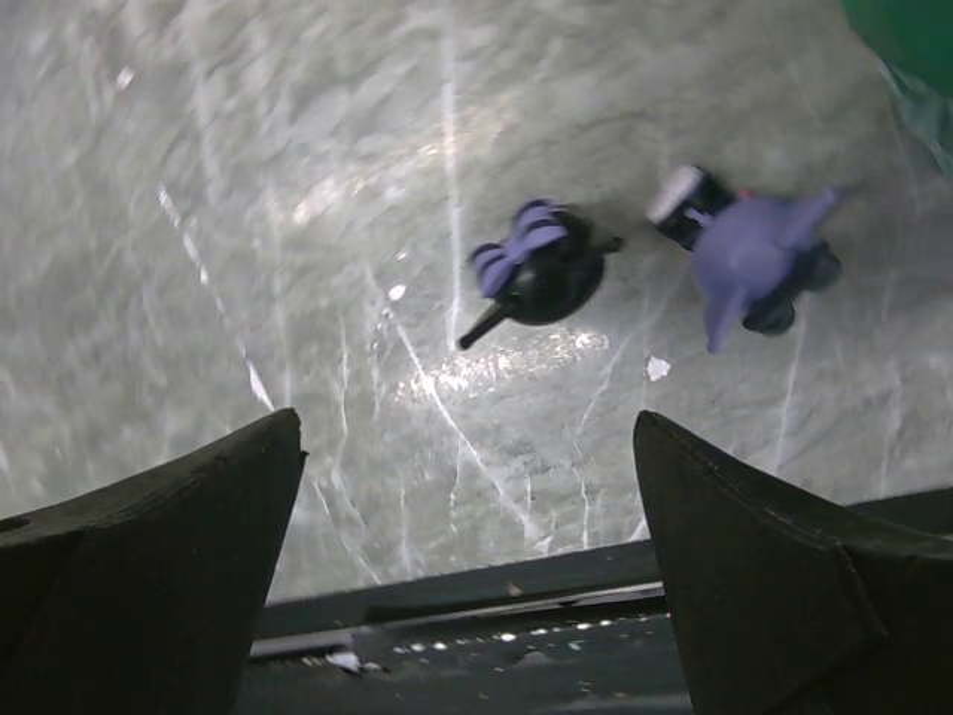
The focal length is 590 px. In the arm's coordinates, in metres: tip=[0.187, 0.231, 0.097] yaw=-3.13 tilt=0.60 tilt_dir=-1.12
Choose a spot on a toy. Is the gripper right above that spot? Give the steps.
Toy: pixel (538, 276)
Going straight down, the gripper lands at: (539, 330)
Error right in the picture ≈ 0.010 m
Error up in the picture ≈ 0.033 m
Picture right, in the arm's axes = (cos(yaw), sin(yaw)) = (cos(-3.13), sin(-3.13)) = (-1.000, -0.012)
Picture up, in the arm's axes = (-sin(yaw), cos(yaw)) = (0.012, -1.000)
Move = error right × picture right + error up × picture up = 0.010 × (-1.000, -0.012) + 0.033 × (0.012, -1.000) = (-0.010, -0.033) m
New position = tip + move = (0.187, 0.231) + (-0.010, -0.033) = (0.177, 0.198) m
Length of the move = √((-0.010)² + (-0.033)²) = 0.034 m
Lined up (within 0.02 m)? 0.034 ≥ 0.02, so no
